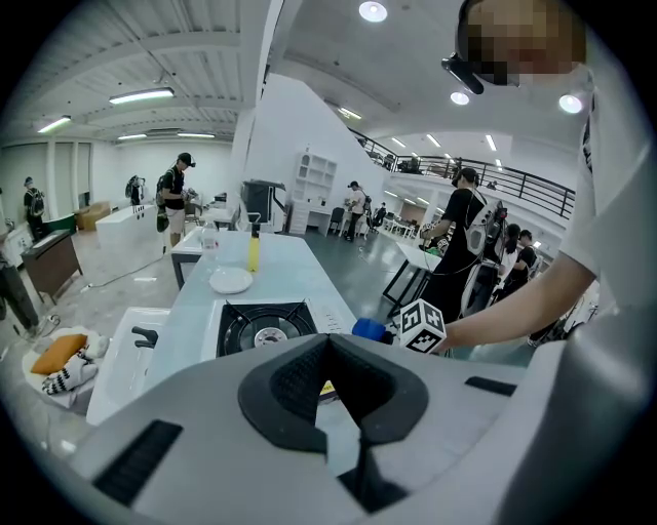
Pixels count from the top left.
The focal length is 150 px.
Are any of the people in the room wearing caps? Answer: Yes, some of them are.
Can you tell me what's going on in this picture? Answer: A gripper-mounted camera looks out over a table with a portable stove, a plate and bottles in a large, bright indoor space where several people are standing and working.
Camera distance of the yellow bottle at x=253, y=250 in feet? Return JSON. Answer: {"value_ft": 1.9}
Seen from the camera, which is farther off, the stove at x=270, y=329 or pixel x=287, y=184? Return JSON. Answer: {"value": "pixel x=287, y=184"}
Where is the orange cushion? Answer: It is in the pale round basket or seat on the floor, next to a striped item.
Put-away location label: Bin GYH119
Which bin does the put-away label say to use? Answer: The label says to use bin GYH119.
